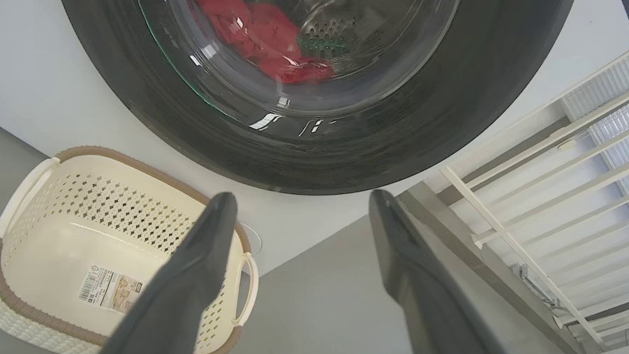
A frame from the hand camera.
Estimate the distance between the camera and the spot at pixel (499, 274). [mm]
1729 millimeters
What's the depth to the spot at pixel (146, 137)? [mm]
503 millimeters
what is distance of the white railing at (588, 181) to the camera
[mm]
1563 millimeters
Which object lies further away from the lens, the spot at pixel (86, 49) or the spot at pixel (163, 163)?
the spot at pixel (163, 163)
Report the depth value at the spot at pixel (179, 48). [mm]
421 millimeters
